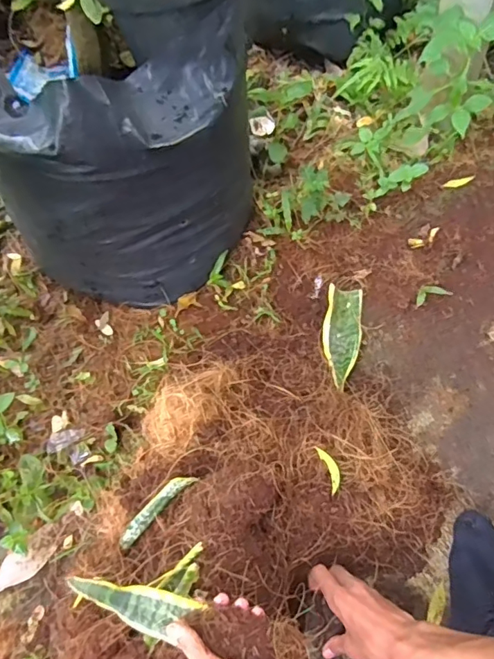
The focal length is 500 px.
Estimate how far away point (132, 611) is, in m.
0.443
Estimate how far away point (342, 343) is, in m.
0.656
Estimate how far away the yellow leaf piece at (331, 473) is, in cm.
53.1
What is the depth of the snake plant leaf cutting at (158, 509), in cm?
53.0
